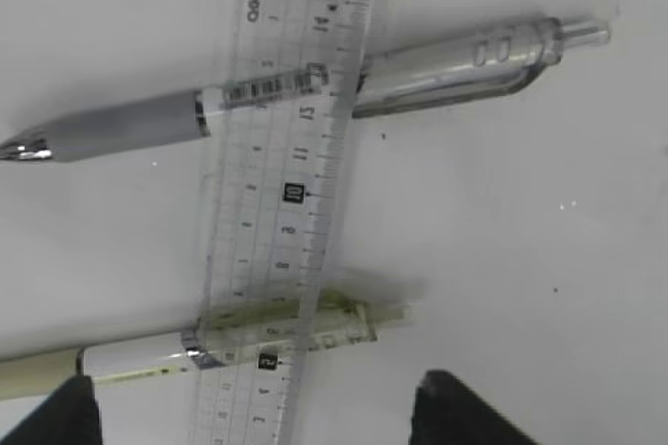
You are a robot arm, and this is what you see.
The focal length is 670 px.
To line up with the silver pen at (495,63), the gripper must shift right.
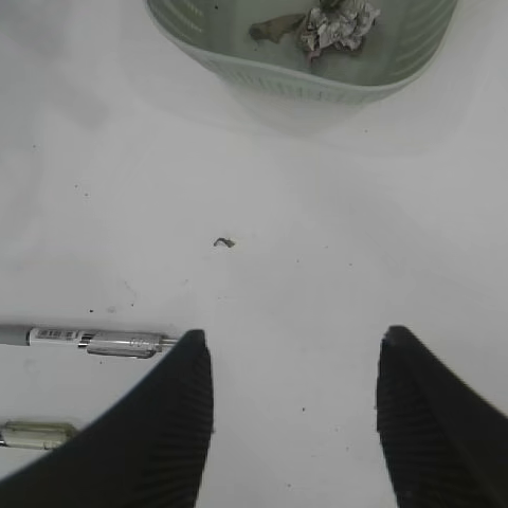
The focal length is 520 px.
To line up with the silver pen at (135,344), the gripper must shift left.
